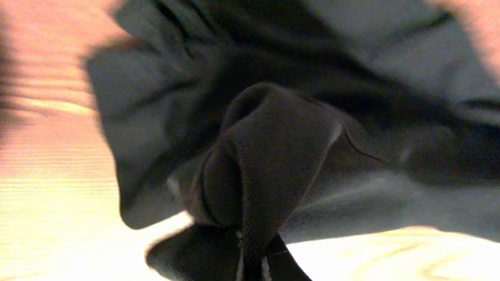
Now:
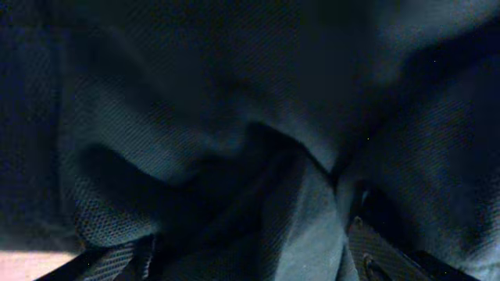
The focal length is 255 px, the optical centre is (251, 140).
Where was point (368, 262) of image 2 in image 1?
on the gripper
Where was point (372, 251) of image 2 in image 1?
on the gripper
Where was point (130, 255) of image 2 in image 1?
on the gripper
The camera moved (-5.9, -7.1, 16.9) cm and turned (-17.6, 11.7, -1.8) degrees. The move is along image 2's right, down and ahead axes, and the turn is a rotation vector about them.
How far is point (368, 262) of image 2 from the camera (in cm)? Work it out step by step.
Same point in image 1: it moves with the camera, so can't triangulate
Depth by eye ~ 8.1 cm
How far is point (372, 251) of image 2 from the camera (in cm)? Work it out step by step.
Same point in image 1: it moves with the camera, so can't triangulate
Depth by eye ~ 7.8 cm
